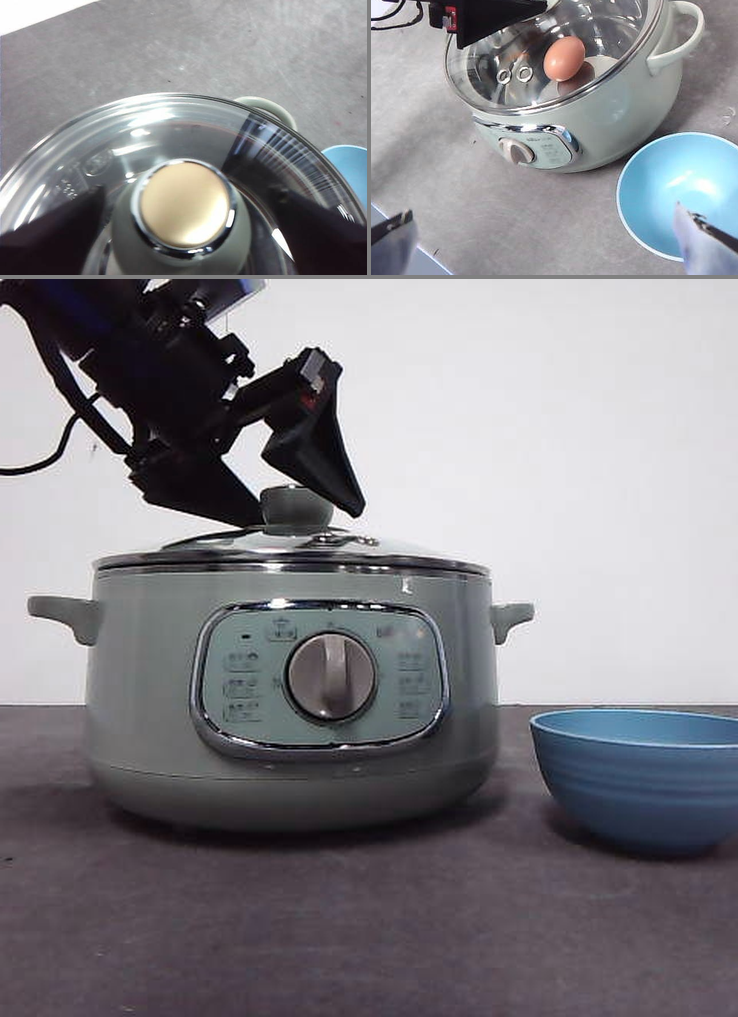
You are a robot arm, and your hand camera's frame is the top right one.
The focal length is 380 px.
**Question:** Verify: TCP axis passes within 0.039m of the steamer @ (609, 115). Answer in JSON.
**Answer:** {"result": false}

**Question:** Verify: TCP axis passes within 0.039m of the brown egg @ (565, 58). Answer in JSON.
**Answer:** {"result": true}

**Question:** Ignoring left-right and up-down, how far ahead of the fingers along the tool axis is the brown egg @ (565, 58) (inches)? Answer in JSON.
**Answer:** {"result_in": 12.5}

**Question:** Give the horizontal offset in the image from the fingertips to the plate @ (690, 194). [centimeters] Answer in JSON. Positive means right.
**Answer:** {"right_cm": 13.8}

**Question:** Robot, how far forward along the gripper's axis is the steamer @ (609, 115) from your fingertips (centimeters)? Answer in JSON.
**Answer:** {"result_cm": 21.8}

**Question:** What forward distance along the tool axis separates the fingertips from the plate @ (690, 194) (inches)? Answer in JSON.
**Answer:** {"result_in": 8.3}

